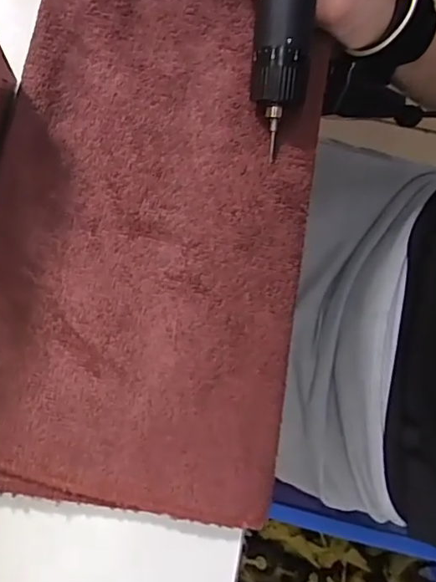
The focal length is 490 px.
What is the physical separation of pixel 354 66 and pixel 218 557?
0.31 metres

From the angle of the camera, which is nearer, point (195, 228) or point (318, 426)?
point (195, 228)

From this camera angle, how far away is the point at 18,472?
0.888 ft

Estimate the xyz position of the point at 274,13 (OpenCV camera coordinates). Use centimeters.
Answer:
(3.3, -16.0, 26.9)

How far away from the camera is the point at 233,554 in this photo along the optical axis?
0.984 feet

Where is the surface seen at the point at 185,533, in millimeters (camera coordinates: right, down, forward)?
(-20, 128, 294)

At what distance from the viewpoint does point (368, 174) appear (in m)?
0.49

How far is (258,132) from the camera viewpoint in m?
0.31

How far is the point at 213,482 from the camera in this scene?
291 millimetres

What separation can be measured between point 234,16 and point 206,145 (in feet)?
0.31

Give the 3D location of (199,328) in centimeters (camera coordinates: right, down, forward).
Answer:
(-1.2, 2.0, 29.7)

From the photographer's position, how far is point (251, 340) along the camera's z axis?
0.30 m

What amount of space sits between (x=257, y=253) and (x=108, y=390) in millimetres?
117

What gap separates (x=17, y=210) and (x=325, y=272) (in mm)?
285

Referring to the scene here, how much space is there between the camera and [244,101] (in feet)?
1.01

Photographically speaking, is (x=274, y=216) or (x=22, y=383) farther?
(x=274, y=216)

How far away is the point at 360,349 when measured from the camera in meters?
0.43

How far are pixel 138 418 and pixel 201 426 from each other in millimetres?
35

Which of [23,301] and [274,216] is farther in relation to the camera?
[274,216]

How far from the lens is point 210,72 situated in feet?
1.00

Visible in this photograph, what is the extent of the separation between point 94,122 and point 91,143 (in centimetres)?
1.4

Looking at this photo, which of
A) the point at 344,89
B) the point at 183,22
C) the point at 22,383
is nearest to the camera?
the point at 22,383

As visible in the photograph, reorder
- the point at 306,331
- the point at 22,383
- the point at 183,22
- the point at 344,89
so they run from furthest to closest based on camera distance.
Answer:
the point at 306,331 > the point at 344,89 > the point at 183,22 > the point at 22,383
